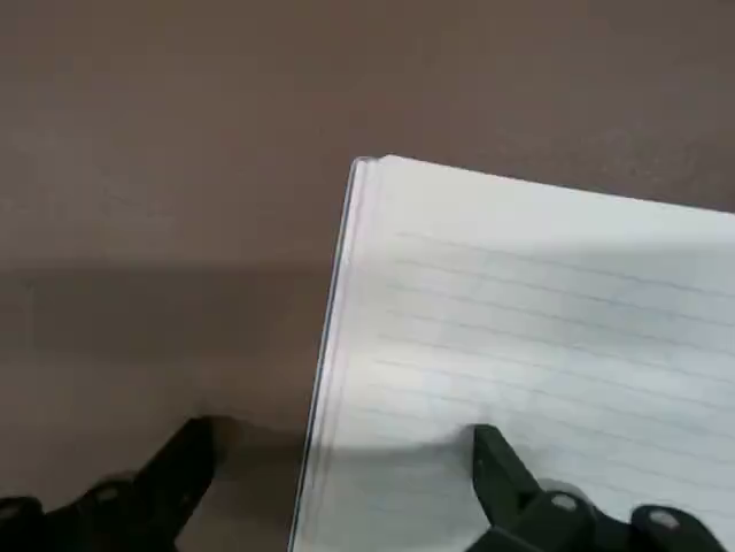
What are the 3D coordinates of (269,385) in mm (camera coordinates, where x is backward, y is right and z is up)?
(-143, -32, -33)

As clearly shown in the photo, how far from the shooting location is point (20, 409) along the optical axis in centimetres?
14.6

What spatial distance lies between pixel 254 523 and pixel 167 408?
4.8 centimetres

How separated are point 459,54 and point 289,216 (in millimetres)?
72

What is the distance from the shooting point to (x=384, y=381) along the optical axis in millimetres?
138

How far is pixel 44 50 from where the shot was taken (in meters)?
0.138

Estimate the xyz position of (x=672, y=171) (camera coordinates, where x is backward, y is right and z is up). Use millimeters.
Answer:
(-135, 93, 34)

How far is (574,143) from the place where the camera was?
0.445ft

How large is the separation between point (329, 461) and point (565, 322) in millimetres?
85

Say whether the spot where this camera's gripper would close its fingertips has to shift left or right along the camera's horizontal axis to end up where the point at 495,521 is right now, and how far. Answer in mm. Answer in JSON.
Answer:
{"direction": "right", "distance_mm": 41}

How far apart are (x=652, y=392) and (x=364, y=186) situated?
0.108m

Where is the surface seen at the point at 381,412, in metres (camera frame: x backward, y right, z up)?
(-0.139, 0.004, -0.040)

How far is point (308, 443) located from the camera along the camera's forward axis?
0.143 m

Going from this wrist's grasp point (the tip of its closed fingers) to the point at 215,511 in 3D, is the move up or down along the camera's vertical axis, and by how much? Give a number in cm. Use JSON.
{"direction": "down", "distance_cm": 2.5}

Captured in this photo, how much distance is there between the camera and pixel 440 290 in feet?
0.443

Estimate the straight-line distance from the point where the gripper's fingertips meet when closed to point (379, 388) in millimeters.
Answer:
28

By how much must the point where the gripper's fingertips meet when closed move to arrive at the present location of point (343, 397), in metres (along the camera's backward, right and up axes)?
(0.017, 0.000, 0.015)

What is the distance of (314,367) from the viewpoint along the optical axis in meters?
0.142

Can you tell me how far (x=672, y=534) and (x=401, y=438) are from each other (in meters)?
0.072

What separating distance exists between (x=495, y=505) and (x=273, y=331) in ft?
0.266

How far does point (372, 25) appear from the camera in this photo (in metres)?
0.135

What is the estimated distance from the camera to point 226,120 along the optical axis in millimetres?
138
